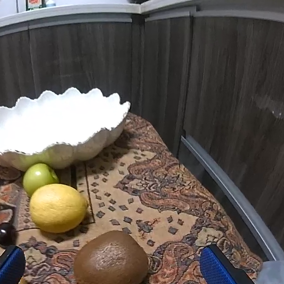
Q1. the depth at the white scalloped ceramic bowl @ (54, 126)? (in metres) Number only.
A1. 0.440

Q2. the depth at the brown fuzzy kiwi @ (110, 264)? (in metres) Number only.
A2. 0.139

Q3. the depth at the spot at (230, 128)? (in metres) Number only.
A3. 0.388

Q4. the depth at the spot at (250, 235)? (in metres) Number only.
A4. 0.327

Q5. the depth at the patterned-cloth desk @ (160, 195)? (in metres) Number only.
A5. 0.273

